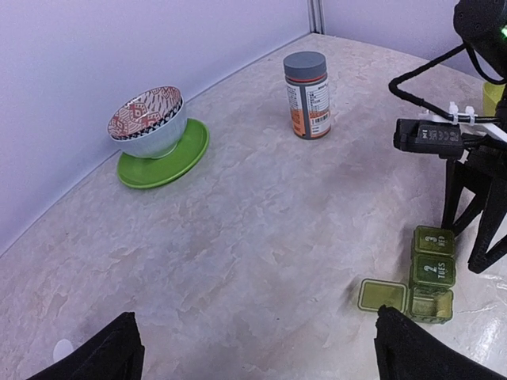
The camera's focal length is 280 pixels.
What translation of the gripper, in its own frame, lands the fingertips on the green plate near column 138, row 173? 16.9 centimeters left, then 5.9 centimeters down, then 29.4 centimeters forward.
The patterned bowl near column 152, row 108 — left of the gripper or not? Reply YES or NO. YES.
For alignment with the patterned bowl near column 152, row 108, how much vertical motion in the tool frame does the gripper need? 2.2 centimeters up.
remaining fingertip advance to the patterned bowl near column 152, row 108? 37.1 centimeters.
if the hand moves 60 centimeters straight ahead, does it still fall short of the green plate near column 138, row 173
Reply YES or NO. NO.
